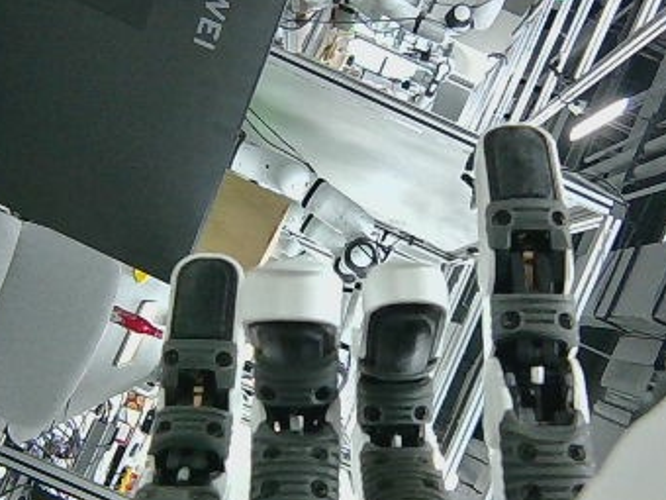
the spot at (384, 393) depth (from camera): 20.5 centimeters.
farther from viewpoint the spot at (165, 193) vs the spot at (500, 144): The spot at (165, 193).
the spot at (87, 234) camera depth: 83.1 centimeters.
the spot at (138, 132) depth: 78.3 centimeters.
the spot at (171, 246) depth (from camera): 81.5 centimeters.
